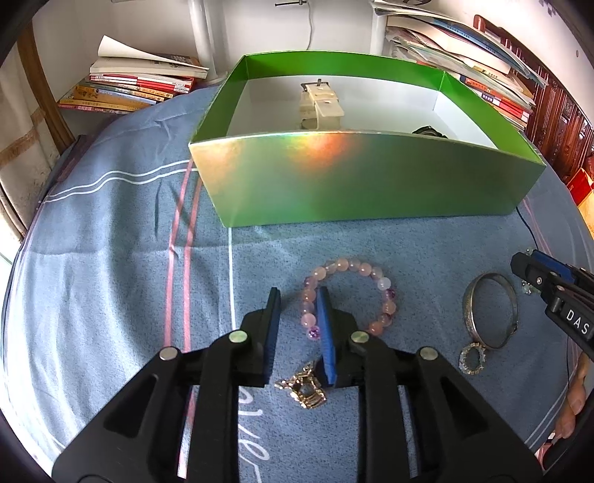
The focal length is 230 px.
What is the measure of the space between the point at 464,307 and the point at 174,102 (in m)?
0.437

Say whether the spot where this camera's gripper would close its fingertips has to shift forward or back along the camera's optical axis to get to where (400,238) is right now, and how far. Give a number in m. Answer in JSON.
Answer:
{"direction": "forward", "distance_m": 0.019}

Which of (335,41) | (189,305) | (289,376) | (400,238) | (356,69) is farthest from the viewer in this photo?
(335,41)

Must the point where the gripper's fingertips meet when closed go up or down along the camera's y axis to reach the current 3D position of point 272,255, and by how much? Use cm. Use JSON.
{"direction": "up", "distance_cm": 2.2}

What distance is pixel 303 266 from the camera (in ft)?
0.464

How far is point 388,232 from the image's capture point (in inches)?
6.02

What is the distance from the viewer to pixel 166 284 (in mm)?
136

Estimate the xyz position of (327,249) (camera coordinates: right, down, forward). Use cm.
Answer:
(2.0, 0.9, 14.7)

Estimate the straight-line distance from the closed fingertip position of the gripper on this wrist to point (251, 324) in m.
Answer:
0.045

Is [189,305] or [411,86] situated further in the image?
[411,86]

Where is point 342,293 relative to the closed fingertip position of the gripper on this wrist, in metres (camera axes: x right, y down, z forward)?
(0.028, -0.001, 0.001)

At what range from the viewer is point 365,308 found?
12.5 centimetres

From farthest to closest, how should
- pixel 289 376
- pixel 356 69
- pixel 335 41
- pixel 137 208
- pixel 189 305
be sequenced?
pixel 335 41
pixel 356 69
pixel 137 208
pixel 189 305
pixel 289 376

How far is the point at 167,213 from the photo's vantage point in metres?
0.169

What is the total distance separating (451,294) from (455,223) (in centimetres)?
6.3

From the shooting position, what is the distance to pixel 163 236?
15.7cm

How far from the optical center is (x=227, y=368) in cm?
6.1

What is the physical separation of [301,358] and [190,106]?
34.5 centimetres

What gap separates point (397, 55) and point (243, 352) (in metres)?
0.556

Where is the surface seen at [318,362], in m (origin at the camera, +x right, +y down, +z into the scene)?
(0.012, 0.067, 0.109)

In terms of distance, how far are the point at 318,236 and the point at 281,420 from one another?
0.117 metres

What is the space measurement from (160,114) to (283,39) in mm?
312

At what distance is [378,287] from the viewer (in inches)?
5.21

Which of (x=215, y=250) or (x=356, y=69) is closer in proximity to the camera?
(x=215, y=250)

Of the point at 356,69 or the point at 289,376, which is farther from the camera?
the point at 356,69

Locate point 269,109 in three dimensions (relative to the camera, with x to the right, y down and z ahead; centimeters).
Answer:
(-3.3, -15.7, 25.1)

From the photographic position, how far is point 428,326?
116 mm
